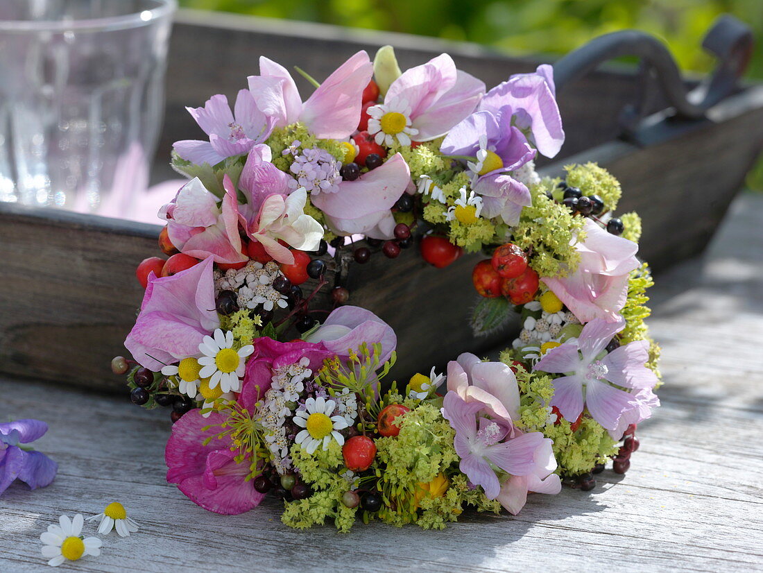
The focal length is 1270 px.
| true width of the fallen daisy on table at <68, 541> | 0.9in. |
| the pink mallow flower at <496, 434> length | 2.5in. |
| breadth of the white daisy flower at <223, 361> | 0.8in. |
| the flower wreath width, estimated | 8.0in. |
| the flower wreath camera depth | 20.1in. |
